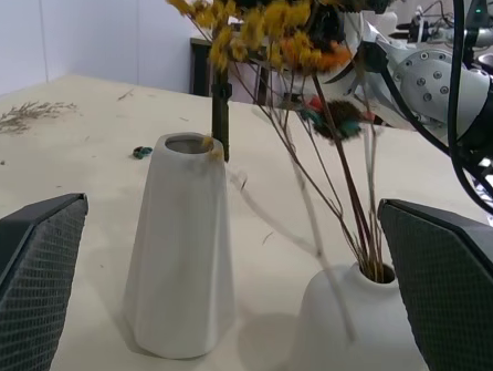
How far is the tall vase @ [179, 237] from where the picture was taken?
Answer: 25.5 centimeters from the camera.
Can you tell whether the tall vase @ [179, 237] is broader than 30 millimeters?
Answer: Yes.
